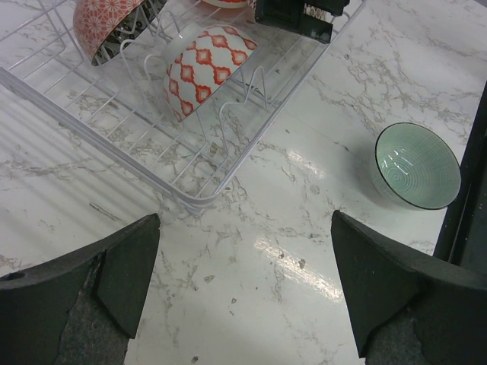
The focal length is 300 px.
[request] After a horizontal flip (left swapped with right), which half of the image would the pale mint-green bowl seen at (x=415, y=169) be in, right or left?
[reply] Left.
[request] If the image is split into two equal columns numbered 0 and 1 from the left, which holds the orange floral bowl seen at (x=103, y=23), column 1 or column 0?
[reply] Column 0.
